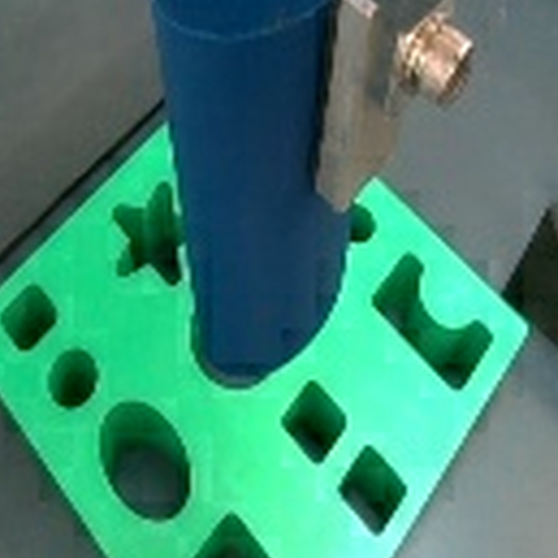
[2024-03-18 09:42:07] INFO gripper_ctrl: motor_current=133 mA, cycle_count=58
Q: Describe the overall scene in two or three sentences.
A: A bright green board with holes of various shapes, including a star, an oval and several squarish ones, rests on a dark grey surface. A dark blue, rounded column stands in or over a large opening in the board. Beside the column, at the top, is a greyish metal part with a coppery, screw-like piece.
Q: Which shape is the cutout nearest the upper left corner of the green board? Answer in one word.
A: Star
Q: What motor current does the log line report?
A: The log line reports a motor current of 133 mA.
Q: Depth to the green block @ column 257, row 408, please. Give it in millimeters.
A: 364 mm.
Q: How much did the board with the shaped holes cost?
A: The photo can't show what the board cost, so I can't tell.
